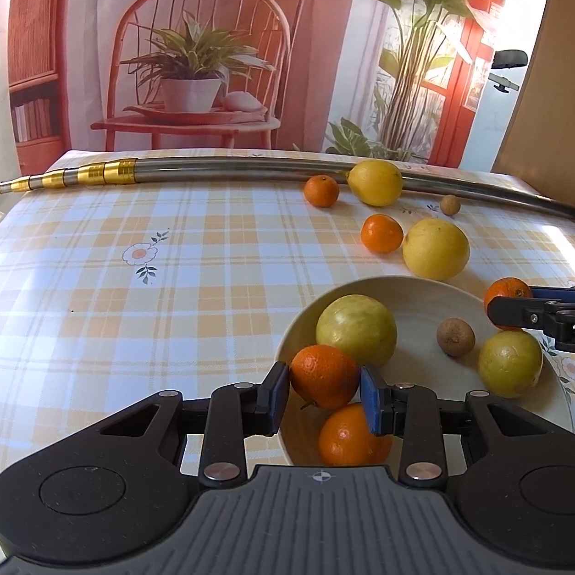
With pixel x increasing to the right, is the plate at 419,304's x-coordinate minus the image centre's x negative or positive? Positive
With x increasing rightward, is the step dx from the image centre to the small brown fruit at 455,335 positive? Yes
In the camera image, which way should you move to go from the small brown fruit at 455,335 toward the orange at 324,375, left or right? Left
